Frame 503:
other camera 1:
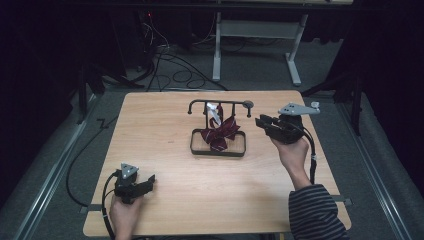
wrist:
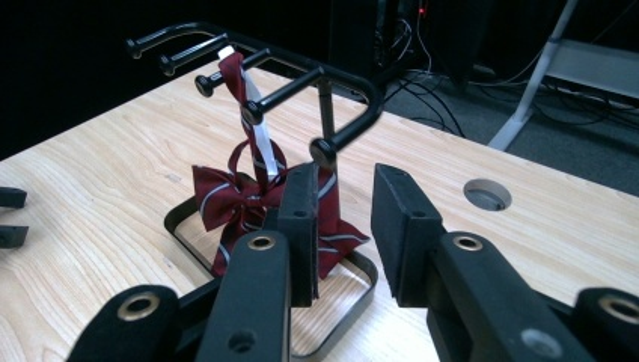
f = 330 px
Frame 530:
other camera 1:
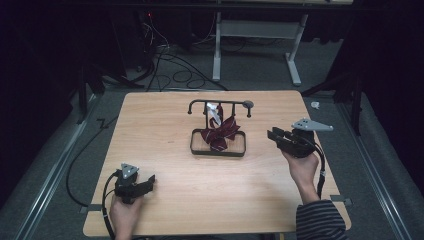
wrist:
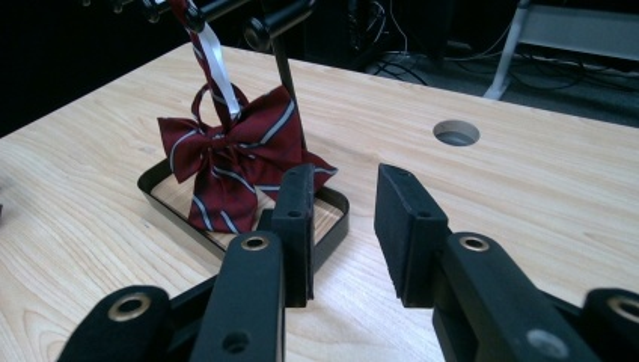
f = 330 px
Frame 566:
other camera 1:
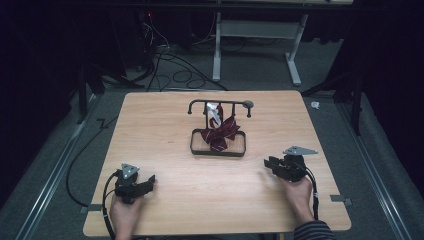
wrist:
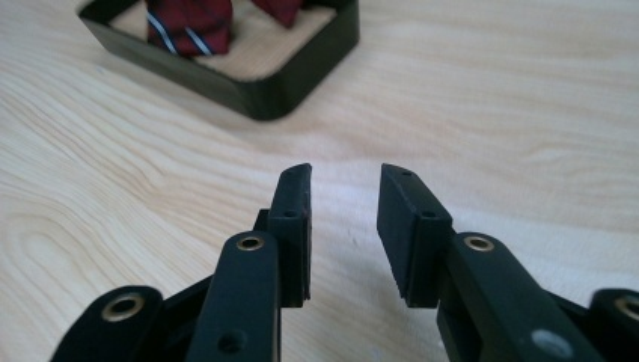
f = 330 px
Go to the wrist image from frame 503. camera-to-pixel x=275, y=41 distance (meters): 1.46
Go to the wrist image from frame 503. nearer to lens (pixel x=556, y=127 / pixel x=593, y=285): pixel x=593, y=285
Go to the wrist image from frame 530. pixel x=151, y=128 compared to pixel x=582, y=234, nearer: pixel x=582, y=234
